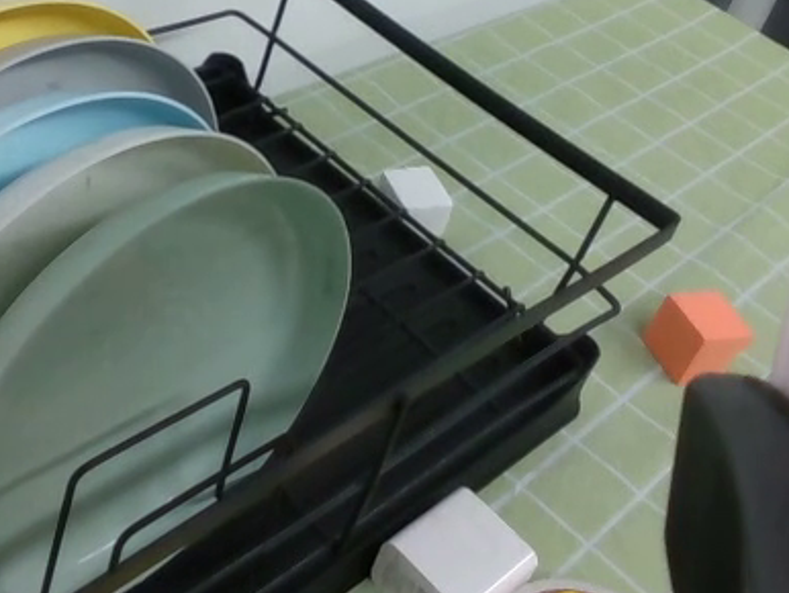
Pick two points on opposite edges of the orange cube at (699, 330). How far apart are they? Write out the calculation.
Physical span: about 5.5 cm
Opposite edges: (656, 363), (733, 305)
Apparent span = sqrt((733 - 656)^2 + (363 - 305)^2) = 96 px
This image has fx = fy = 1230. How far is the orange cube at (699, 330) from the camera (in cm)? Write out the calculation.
Distance = focal length * physical span / apparent span = 1230 * 5.5 / 96 = 70.5 cm
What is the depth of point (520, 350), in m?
0.65
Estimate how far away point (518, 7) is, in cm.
105.0
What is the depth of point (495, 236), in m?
0.77
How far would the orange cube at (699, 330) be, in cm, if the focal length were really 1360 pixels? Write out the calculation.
Distance = focal length * physical span / apparent span = 1360 * 5.5 / 96 = 77.9 cm
